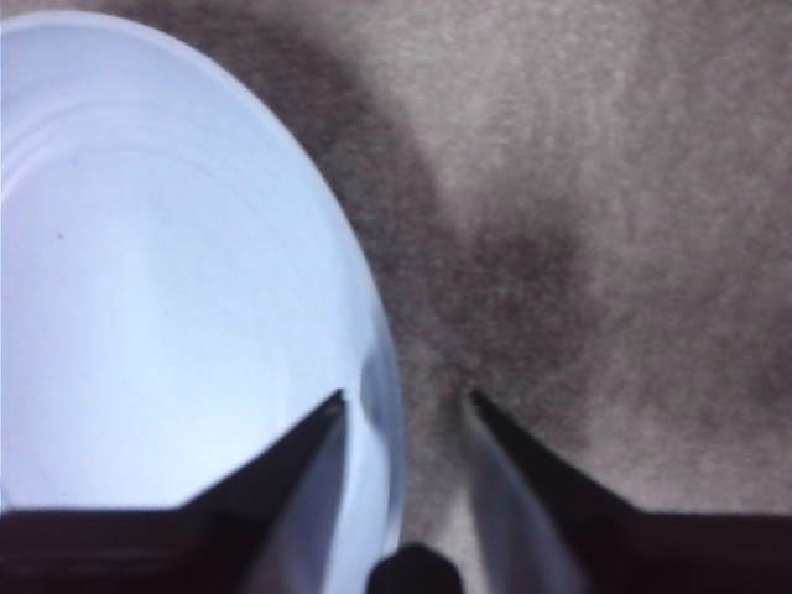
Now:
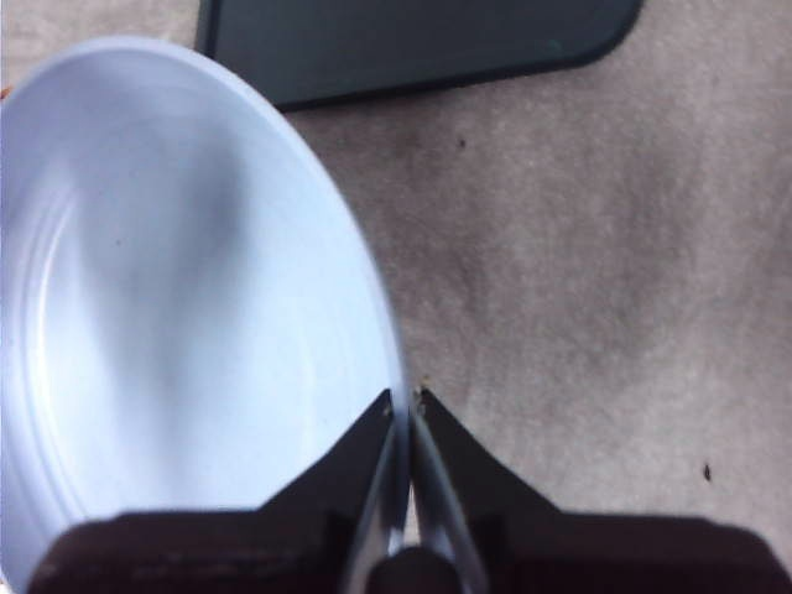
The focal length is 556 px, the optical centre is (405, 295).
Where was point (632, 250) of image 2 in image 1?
[534, 200]
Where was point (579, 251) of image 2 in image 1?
[448, 198]
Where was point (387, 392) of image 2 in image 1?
on the gripper
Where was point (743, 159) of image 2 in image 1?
[733, 38]
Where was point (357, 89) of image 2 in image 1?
out of view
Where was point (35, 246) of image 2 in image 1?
out of view
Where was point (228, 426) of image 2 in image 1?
out of view
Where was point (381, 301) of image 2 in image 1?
moved
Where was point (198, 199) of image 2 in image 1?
out of view
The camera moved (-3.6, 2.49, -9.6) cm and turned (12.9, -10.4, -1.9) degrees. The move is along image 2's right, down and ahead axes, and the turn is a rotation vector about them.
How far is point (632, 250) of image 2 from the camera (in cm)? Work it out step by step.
Match in image 1: (534, 200)
Lens distortion: small
Corrected for the turn = (534, 200) rotated by (-12.9, 10.4, 1.9) degrees = (645, 331)
Parallax in y = 331 - 250 = 81 px
Pixels from centre = 331 - 295 = 36 px
Depth = (focal length * move down - pixels from centre * move ahead) / parallax = (556 * 2.49 - 36 * (-9.6)) / 81 = (1384.44 - (-345.6)) / 81 = 1730.04 / 81 = 21.4 cm
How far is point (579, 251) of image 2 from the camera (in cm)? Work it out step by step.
Match in image 1: (448, 198)
Lens distortion: small
Corrected for the turn = (448, 198) rotated by (-12.9, 10.4, 1.9) degrees = (552, 327)
Parallax in y = 327 - 251 = 76 px
Pixels from centre = 327 - 295 = 32 px
Depth = (focal length * move down - pixels from centre * move ahead) / parallax = (556 * 2.49 - 32 * (-9.6)) / 76 = (1384.44 - (-307.2)) / 76 = 1691.64 / 76 = 22.3 cm
